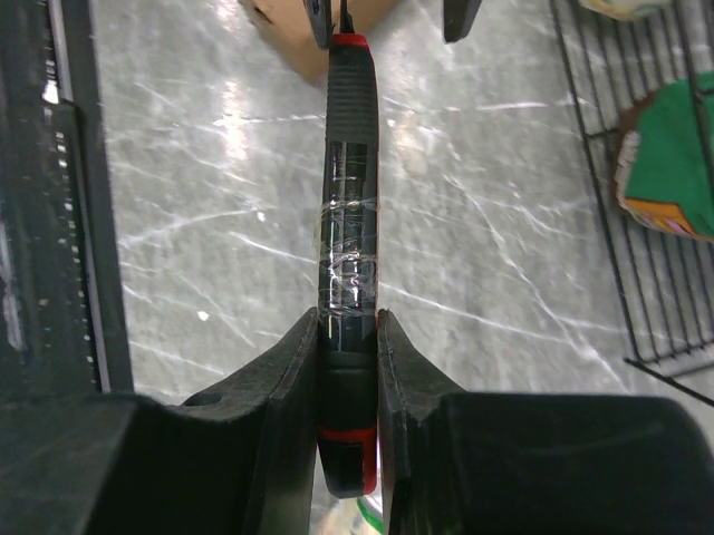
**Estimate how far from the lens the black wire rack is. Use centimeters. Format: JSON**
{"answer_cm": 40.1}

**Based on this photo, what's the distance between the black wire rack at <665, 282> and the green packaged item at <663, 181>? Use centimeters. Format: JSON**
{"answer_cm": 13.4}

